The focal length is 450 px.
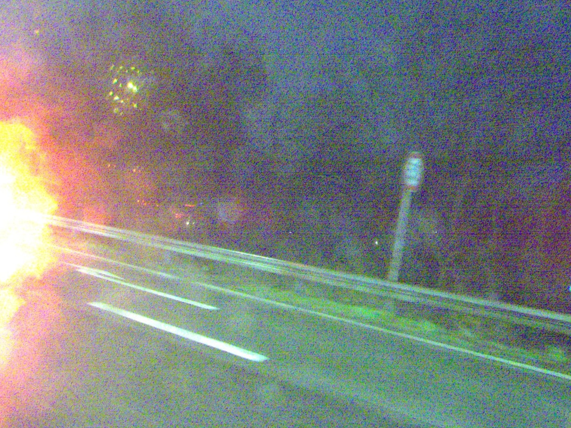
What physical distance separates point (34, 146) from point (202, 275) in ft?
62.7

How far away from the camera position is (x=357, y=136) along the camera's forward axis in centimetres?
1417

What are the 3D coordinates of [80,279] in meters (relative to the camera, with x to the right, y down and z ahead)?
(-3.95, 1.21, 8.78)

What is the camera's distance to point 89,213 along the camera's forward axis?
71.5 ft

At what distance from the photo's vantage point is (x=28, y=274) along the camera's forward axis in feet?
27.7

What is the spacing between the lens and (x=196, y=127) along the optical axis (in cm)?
2138

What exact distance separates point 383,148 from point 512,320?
37.1 feet

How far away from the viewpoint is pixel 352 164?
16.4m

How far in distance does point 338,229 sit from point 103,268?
28.2 ft

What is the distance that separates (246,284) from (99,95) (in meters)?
12.7

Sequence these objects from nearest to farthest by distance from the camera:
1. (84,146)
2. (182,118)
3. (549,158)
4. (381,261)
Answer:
(549,158) < (381,261) < (182,118) < (84,146)

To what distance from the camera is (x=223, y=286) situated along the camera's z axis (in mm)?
9876

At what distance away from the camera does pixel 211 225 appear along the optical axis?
2004 cm

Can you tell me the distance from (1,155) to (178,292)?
61.8 ft

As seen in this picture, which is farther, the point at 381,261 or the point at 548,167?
the point at 381,261

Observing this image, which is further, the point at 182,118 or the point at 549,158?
the point at 182,118

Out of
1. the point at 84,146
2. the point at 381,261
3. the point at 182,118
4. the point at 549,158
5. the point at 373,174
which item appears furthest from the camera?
the point at 84,146

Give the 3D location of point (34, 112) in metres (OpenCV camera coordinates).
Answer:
(-11.75, -4.59, 21.64)

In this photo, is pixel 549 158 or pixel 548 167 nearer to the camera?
pixel 549 158

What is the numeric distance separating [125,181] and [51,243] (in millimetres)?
5425

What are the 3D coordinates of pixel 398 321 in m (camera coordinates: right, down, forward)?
(2.07, 1.91, 8.13)

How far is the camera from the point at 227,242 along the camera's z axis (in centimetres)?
2743

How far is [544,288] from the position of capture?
35.4 feet
